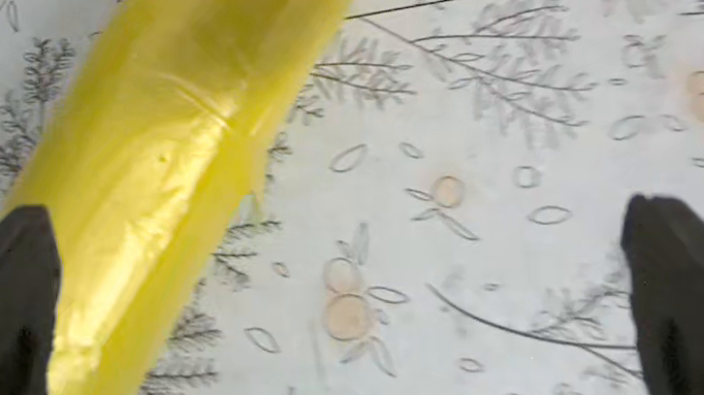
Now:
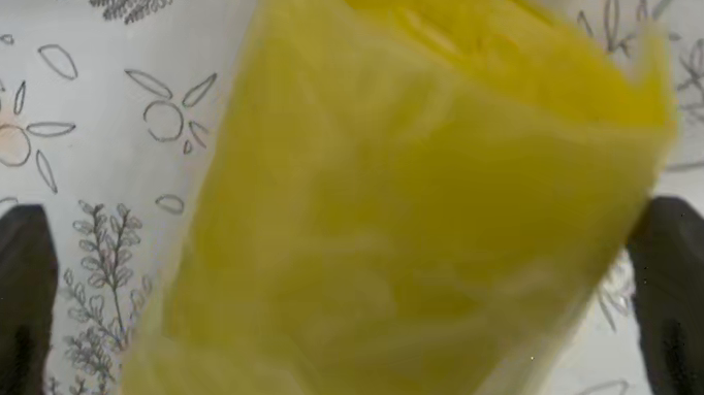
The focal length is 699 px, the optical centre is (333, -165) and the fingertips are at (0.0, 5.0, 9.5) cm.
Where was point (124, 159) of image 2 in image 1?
[73, 6]
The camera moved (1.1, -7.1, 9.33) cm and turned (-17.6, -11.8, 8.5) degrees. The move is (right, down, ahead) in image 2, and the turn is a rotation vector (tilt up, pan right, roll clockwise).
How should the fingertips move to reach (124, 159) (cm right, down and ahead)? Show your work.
Same point in image 1: (73, 6)
Lens distortion: small
Corrected for the turn = (73, 6) rotated by (17.6, 11.8, -8.5) degrees = (243, -192)
Parallax in y = -192 - 159 = -351 px
Pixels from centre = -192 - (-165) = -27 px
Depth = (focal length · move down - pixels from centre · move ahead) / parallax = (699 · (-7.1) - (-27) · 9.33) / (-351) = (-4962.9 - (-251.91)) / (-351) = -4710.99 / (-351) = 13.4 cm
Right of the camera ≈ -4.0 cm
Down from the camera ≈ 5.8 cm
Offset = (right, down, depth) - fingertips = (-4.0, 5.8, 13.4) - (0.0, 5.0, 9.5) = (-4.0, 0.8, 3.9) cm
Between the fingers? no
